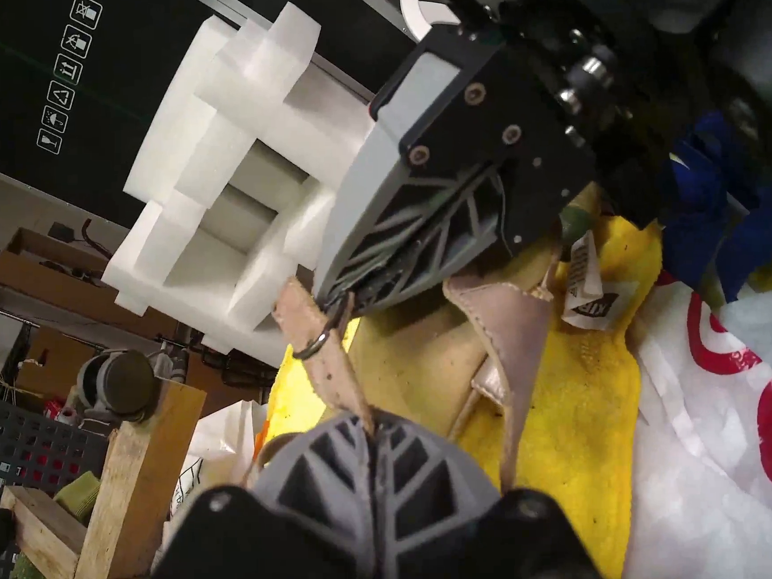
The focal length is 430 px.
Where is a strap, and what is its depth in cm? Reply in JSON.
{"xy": [334, 360], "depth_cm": 12.9}
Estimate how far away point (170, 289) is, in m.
1.065
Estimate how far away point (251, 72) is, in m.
0.704
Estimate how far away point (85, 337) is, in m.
2.153
